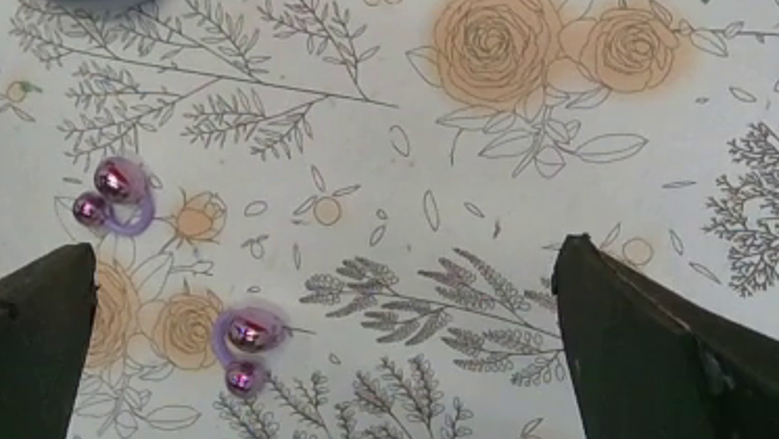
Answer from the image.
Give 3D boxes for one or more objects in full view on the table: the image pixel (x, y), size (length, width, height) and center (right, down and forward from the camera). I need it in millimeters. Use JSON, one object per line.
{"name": "purple bead hair tie", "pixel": [253, 329], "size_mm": [30, 26, 16], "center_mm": [-50, 41, 274]}

